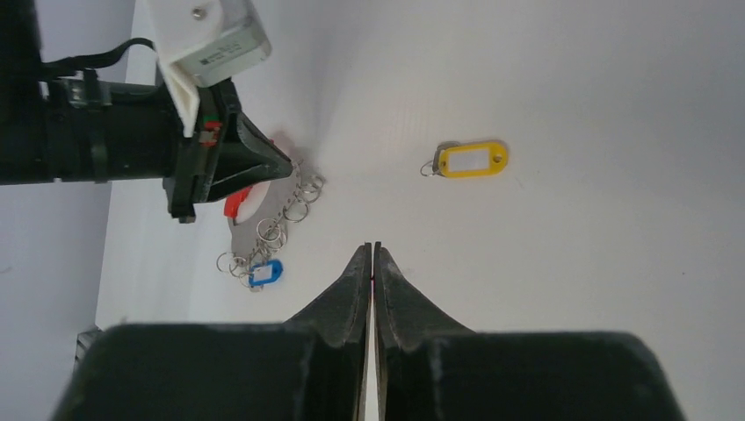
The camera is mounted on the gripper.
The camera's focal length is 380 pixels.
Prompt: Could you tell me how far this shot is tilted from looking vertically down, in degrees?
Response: 37

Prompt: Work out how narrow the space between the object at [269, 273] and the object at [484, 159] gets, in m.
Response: 0.191

